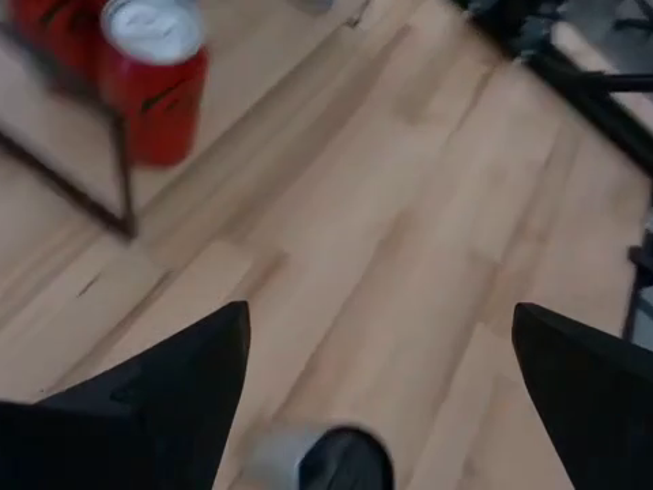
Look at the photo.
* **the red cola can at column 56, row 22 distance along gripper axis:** 204 mm
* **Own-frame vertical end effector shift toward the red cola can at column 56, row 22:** up
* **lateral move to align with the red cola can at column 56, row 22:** left by 193 mm
